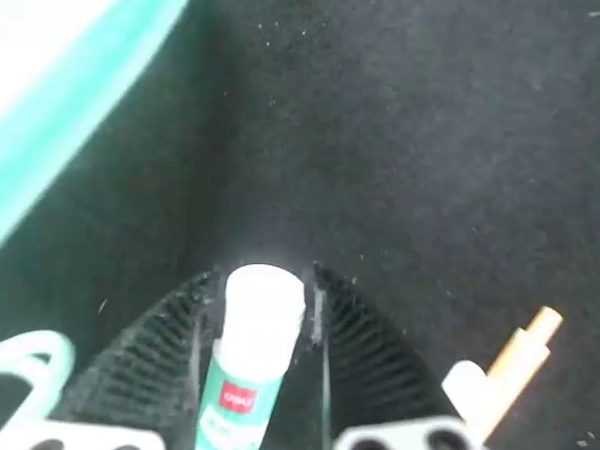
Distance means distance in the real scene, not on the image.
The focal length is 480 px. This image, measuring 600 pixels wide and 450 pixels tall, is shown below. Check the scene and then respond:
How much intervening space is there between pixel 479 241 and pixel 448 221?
0.49 inches

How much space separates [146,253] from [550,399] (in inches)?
5.95

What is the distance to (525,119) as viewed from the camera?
148 mm

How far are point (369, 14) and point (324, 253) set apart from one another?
0.074m

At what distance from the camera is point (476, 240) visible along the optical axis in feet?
0.521

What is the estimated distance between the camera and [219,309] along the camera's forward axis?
119 mm

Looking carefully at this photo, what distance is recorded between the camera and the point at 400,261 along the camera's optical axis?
160mm

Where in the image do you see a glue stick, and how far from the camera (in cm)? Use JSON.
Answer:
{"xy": [259, 310], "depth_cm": 12.1}

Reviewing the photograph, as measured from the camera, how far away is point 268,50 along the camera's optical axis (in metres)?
0.141

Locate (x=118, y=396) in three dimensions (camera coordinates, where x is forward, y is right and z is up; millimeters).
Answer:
(87, -33, -31)

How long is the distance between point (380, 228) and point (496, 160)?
4.1 cm

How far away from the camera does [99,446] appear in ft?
0.242

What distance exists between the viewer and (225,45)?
5.52 inches

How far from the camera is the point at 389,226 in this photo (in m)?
0.157

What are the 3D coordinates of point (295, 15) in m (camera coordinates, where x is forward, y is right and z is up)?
(0.139, -0.001, 0.060)
